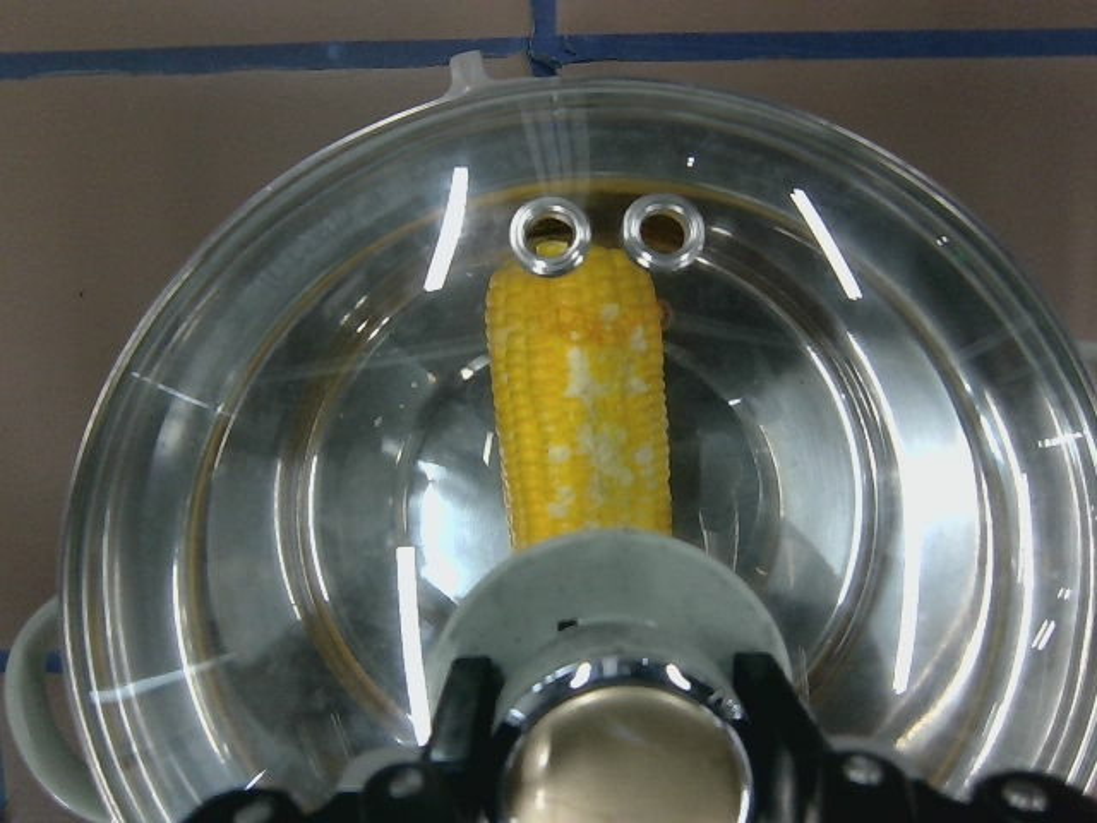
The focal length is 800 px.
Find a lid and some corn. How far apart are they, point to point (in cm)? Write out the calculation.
Lid: at (881, 410), depth ~ 24.3 cm
Corn: at (573, 338), depth ~ 21.8 cm
Gap in the image plane ~ 9.7 cm
Depth gap = 24.3 - 21.8 = 2.5 cm
Straight-line distance = sqrt(gap in the image plane**2 + depth gap**2) = sqrt(9.7**2 + 2.5**2) = 10.0 cm
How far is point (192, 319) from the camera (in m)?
0.185
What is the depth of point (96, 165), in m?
0.304
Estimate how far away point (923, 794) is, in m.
0.113
